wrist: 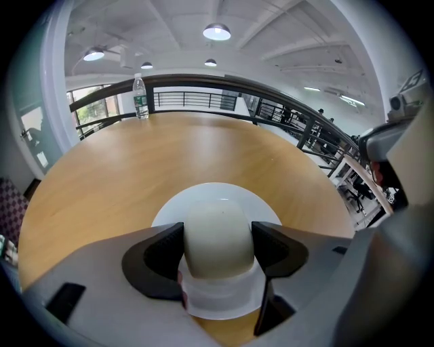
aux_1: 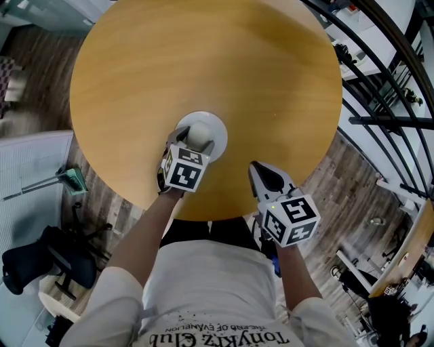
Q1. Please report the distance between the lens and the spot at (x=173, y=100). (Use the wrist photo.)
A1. 4.988 m

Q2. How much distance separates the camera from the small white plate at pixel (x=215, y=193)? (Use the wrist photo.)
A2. 0.143 m

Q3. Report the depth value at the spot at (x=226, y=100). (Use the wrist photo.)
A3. 5.278 m

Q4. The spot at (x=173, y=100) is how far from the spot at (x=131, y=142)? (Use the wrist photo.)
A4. 6.679 m

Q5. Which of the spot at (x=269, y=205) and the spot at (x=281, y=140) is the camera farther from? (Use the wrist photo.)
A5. The spot at (x=281, y=140)

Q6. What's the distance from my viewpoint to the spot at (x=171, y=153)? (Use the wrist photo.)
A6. 0.210 m

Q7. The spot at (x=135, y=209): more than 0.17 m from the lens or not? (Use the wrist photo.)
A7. No

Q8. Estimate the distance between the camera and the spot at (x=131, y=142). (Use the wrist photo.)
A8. 0.237 m

